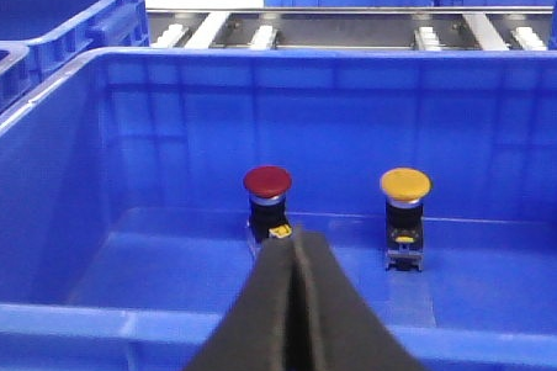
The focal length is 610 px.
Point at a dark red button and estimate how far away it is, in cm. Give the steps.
Pixel: (265, 181)
Edge pixels: (243, 181), (291, 181)
Size in the image = 291 - 243 = 48 px
Actual size: about 3.8 cm
Depth = focal length * actual size / size in the image = 610 * 3.8 / 48 = 48.3 cm
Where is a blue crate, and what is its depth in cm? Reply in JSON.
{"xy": [70, 253], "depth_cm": 47.1}
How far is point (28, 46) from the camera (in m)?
0.538
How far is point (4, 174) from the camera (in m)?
0.382
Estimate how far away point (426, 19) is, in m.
1.150
